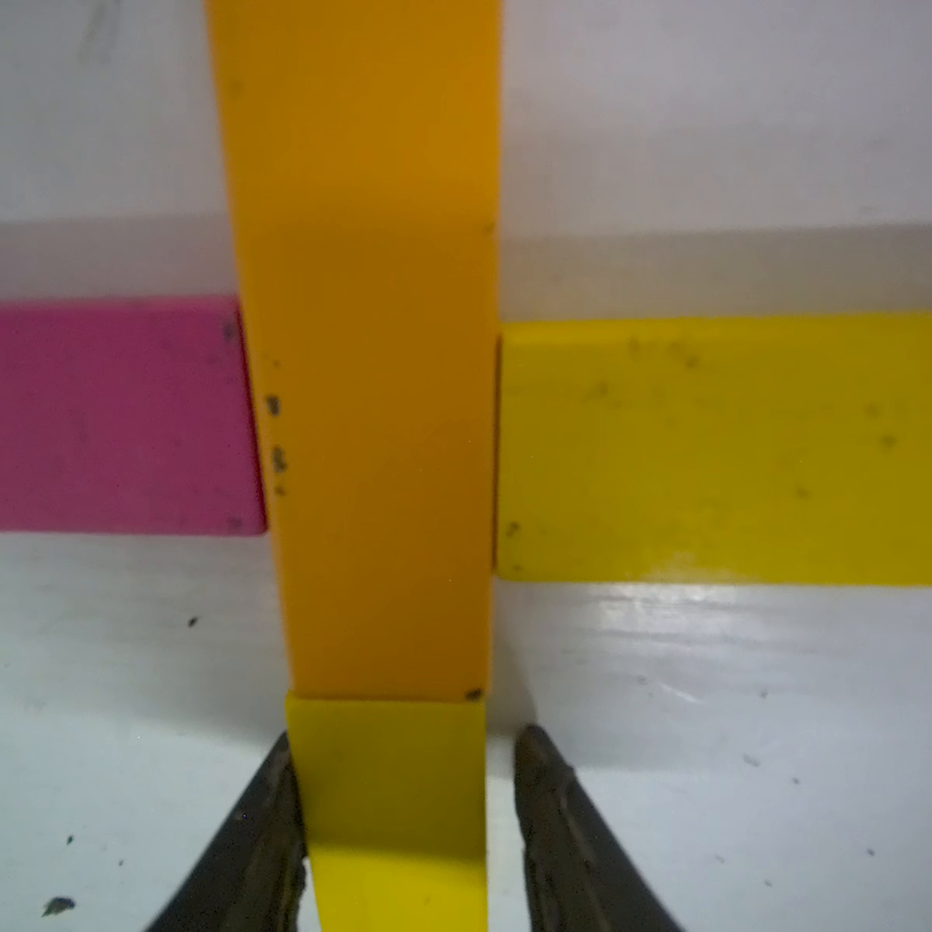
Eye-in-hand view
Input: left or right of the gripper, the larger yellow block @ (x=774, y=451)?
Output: right
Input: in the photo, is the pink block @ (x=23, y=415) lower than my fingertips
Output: no
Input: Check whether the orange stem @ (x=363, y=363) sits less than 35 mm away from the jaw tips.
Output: no
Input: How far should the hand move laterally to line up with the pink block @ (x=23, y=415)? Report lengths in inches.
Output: left: 2.0 in
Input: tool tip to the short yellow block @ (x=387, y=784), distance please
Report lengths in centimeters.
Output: 1.6 cm
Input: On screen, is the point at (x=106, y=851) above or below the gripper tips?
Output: below
